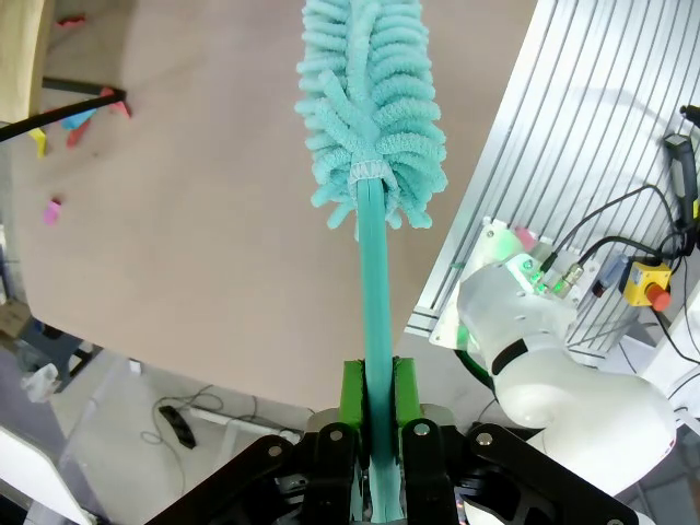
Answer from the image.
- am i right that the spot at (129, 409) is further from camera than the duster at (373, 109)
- yes
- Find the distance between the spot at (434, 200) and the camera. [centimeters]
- Close to 42.0 centimeters.
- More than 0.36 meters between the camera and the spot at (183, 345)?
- yes
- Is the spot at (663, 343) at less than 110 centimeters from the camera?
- yes
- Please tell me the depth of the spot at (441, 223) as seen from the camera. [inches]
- That's 17.0 inches.
